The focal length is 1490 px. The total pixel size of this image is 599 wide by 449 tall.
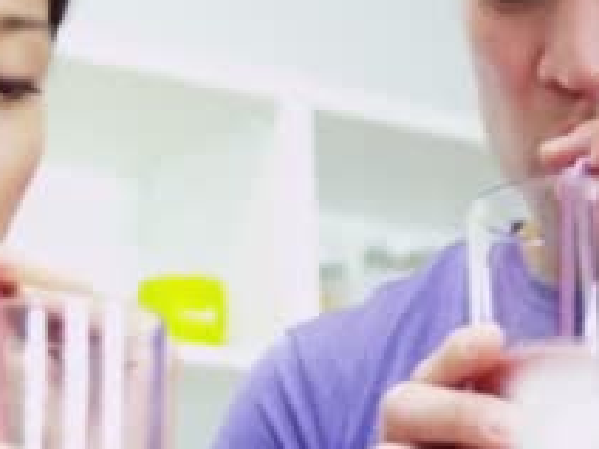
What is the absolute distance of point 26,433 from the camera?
20.4 inches

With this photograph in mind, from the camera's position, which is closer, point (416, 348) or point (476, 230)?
point (476, 230)

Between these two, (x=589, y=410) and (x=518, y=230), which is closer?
(x=589, y=410)

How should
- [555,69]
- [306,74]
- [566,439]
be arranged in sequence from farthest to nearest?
1. [306,74]
2. [555,69]
3. [566,439]

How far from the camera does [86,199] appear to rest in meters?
2.28

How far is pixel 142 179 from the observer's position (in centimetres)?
234

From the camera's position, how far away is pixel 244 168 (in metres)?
2.19

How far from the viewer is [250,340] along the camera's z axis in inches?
84.4

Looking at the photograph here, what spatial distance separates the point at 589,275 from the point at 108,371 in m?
0.24

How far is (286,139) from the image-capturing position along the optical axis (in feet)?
7.07

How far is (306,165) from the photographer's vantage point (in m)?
2.16

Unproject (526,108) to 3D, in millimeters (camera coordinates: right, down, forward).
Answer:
(160, -82, 1105)

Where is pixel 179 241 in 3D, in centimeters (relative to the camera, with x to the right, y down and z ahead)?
(-18, 3, 227)

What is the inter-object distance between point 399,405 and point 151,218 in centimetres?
170

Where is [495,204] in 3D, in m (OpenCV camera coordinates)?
(0.09, -0.01, 0.70)

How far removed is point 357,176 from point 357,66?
44 cm

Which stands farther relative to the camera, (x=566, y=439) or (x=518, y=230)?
(x=518, y=230)

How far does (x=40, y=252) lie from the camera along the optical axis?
220 centimetres

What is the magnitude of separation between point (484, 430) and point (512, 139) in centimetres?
53

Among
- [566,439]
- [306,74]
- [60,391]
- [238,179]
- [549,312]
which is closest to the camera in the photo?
[566,439]

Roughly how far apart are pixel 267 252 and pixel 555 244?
56.8 inches

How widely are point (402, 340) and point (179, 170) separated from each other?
3.85 feet

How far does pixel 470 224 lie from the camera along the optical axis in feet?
2.35
